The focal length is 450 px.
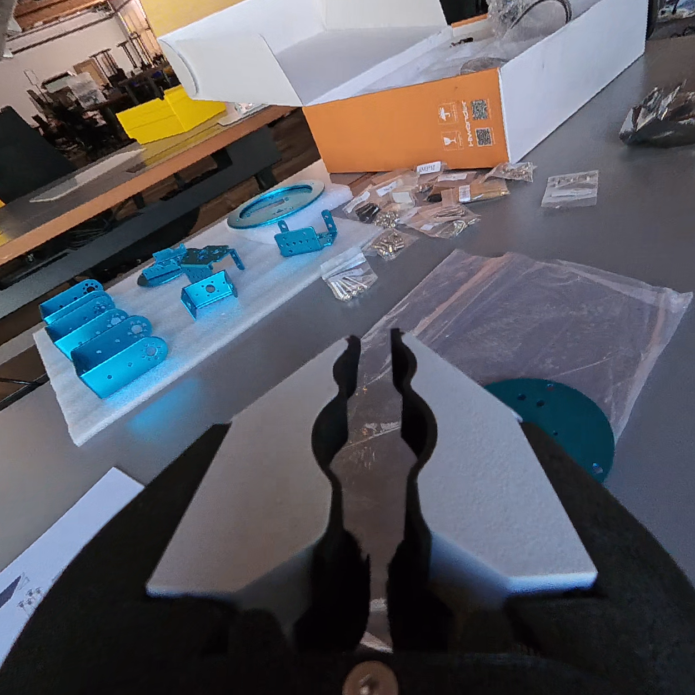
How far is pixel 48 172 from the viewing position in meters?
2.02

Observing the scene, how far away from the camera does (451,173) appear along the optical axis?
0.48m

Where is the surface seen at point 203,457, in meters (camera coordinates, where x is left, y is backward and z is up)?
(0.027, -0.088, -0.022)

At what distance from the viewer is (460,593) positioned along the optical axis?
66 millimetres

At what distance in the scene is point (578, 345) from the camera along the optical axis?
236 millimetres

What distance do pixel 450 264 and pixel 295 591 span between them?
1.012 ft

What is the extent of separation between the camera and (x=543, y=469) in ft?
0.26

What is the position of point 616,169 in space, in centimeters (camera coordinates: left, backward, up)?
(-22.8, -37.0, 14.8)

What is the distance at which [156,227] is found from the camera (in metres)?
1.25

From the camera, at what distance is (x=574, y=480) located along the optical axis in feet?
0.25

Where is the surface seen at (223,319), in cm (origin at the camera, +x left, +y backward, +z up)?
(10.5, -40.2, 2.2)

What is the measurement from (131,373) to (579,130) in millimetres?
487

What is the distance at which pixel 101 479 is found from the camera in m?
0.30

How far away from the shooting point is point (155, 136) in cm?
155.3

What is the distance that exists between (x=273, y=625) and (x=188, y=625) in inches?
0.46

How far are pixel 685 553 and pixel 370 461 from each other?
136 millimetres
